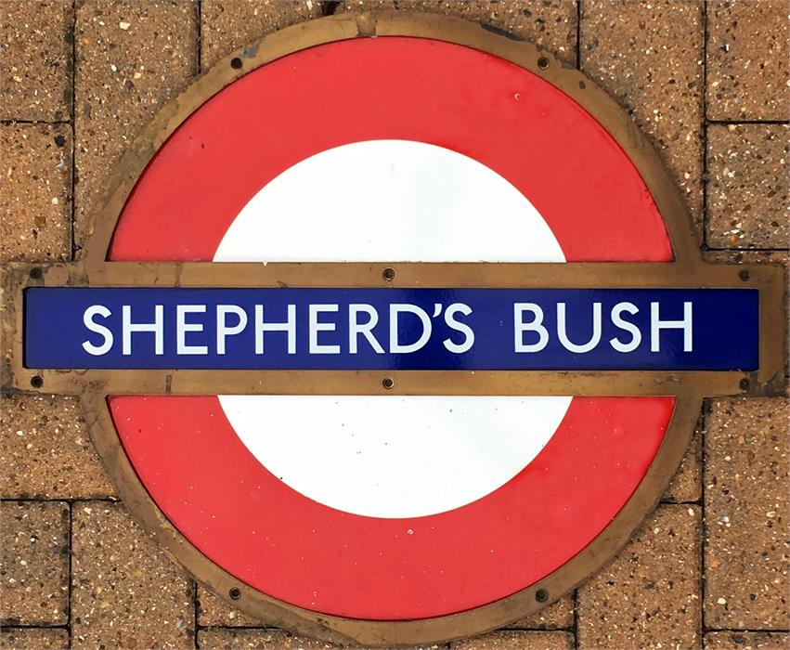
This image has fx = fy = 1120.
### Say the depth of the letter s at (459,328).
a: 17.6 inches
b: 34.7 inches
c: 68.4 inches
b

### Please report the distance between the lens and the red circle.
a: 168.8 inches
b: 76.9 inches
c: 35.0 inches
c

### distance camera the paving brick at (687,475)
a: 35.5 inches
b: 63.1 inches
a

### Work out how far pixel (736,278) is from the camera's viewpoint.
a: 3.6 inches
b: 35.0 inches
c: 16.4 inches
d: 7.7 inches
b

### Give me the range from the camera to the white circle center at (392,427).
a: 17.1 inches
b: 34.9 inches
b

### From where this photo was taken, how far away is pixel (661,553)?
a: 67.2 inches
b: 241.8 inches
c: 127.5 inches
d: 35.4 inches
d

### Report the point-to-point distance between the white circle center at (392,427) and pixel (736,278).
a: 28.0 inches
b: 7.6 inches
c: 18.1 inches
d: 11.7 inches
d

### In the actual world, the red circle at (201,427) is how far from the letter s at (459,328)?
a: 8.6 inches
b: 4.4 inches
a

